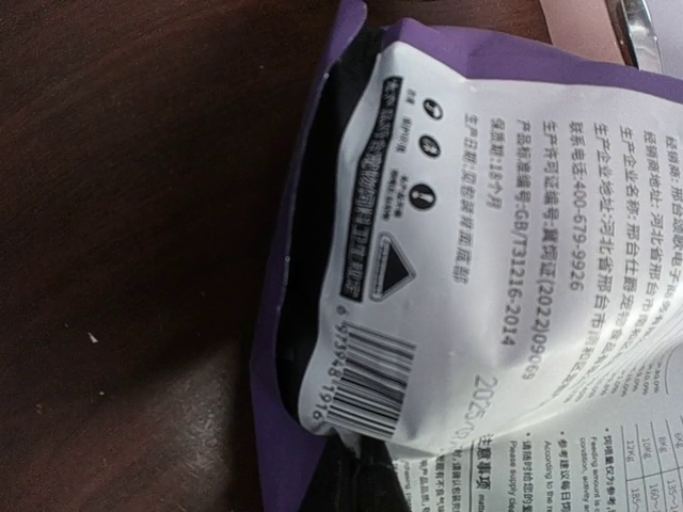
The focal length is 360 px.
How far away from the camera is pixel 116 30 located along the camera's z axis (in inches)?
3.65

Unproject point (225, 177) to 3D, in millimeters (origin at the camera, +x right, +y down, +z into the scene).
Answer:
(-45, -32, 122)

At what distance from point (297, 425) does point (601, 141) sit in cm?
10.4

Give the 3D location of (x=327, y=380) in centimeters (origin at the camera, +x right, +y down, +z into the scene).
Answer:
(-0.5, 2.5, 7.7)

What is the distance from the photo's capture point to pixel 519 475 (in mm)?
90

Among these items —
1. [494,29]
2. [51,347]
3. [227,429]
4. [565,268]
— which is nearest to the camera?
[565,268]

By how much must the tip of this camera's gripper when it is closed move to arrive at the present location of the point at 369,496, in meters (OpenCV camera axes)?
(0.003, -0.005, -0.029)

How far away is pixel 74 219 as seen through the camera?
96 millimetres

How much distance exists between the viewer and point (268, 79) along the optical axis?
125 mm

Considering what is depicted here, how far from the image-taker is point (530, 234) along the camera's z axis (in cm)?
6.6

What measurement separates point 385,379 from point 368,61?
7.0 centimetres

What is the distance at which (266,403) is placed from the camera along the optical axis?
4.12 inches

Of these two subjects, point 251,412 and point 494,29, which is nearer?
point 251,412

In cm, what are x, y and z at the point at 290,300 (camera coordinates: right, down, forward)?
(-1.4, 0.7, 8.0)

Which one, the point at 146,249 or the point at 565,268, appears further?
the point at 146,249

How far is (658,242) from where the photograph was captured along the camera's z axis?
0.185 ft

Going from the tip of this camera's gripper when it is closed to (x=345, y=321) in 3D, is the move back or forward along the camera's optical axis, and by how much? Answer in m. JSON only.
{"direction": "back", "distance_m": 0.020}

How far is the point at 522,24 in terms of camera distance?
7.90 inches

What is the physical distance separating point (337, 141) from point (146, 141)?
79mm

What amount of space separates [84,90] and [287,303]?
106mm

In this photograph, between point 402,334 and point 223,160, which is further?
point 223,160

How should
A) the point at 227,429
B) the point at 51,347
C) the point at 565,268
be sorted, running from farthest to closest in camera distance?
the point at 227,429 → the point at 51,347 → the point at 565,268

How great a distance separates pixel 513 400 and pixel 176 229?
0.12 metres

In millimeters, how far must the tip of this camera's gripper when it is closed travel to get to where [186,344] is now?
71

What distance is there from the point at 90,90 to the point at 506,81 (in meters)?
0.13

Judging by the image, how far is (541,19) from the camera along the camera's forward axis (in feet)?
0.70

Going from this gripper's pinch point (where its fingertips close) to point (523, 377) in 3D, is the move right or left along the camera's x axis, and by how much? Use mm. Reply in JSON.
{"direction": "right", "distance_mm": 34}
